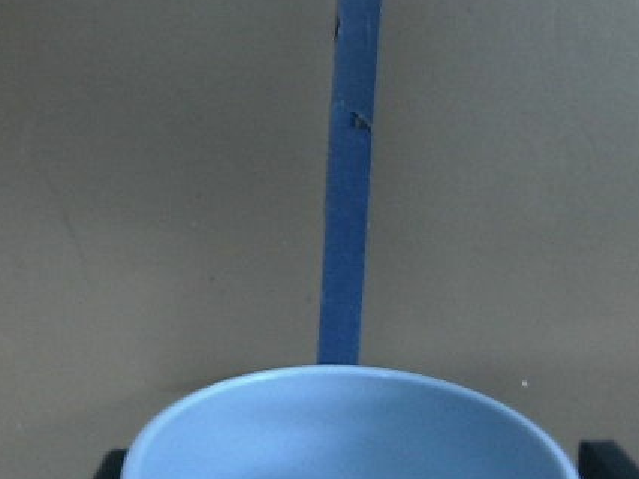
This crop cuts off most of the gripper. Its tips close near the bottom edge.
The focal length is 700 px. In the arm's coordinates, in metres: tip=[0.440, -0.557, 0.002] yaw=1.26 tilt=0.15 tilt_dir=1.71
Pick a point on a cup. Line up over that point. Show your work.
Cup: pixel (326, 466)
Spot straight below the gripper: (357, 460)
Error right in the picture: about -0.008 m
Error up in the picture: about 0.003 m
Picture right, in the arm's axes = (cos(yaw), sin(yaw)) = (cos(1.26), sin(1.26)) = (0.306, 0.952)
Picture up, in the arm's axes = (-sin(yaw), cos(yaw)) = (-0.952, 0.306)
Move = error right * picture right + error up * picture up = -0.008 * (0.306, 0.952) + 0.003 * (-0.952, 0.306) = (-0.005, -0.007) m
Target = tip + move = (0.440, -0.557) + (-0.005, -0.007) = (0.435, -0.564) m
Length of the move = sqrt((-0.005)^2 + (-0.007)^2) = 0.009 m
Already lined up (within 0.02 m)? 0.009 < 0.02, so yes
